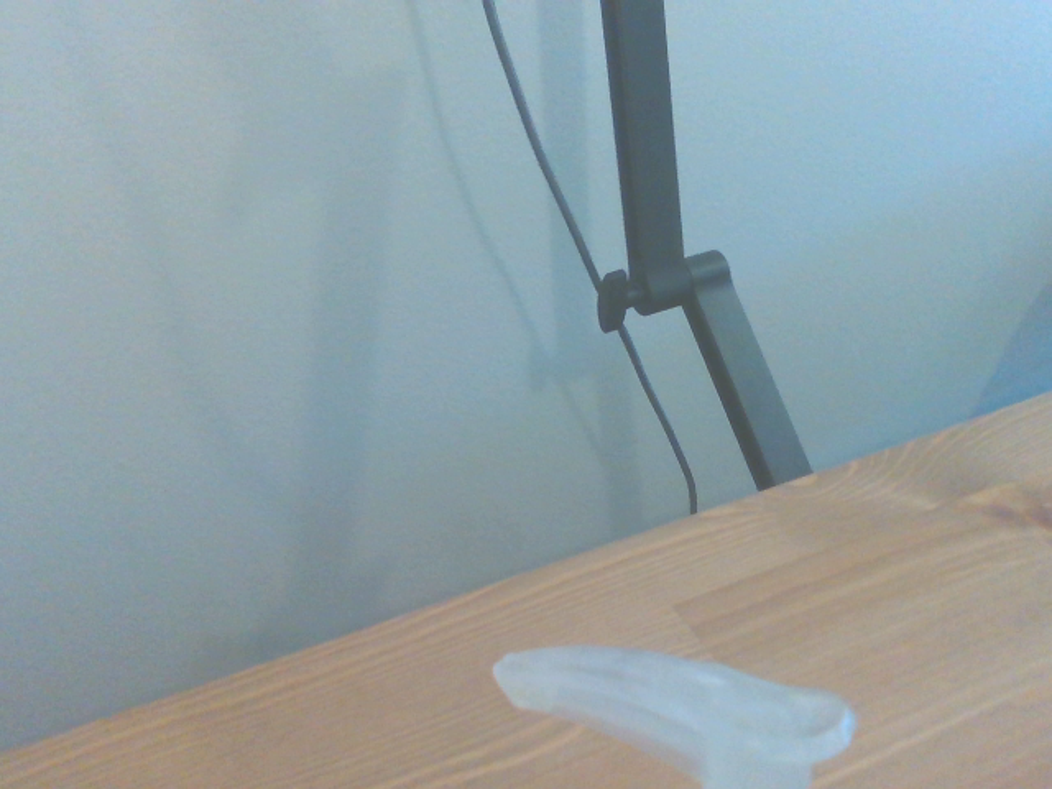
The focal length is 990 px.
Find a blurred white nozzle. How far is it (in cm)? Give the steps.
Position in the image: (678, 707)
Edge pixels: (494, 671), (833, 756)
Size in pixels = √((833 - 494)² + (756 - 671)²) = 349 px
Physical size ≈ 11.5 cm
Distance = focal length × physical size / size in pixels = 990 × 11.5 / 349 = 32.6 cm
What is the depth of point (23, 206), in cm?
54.4
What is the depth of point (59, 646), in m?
0.718
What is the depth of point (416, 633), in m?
0.363
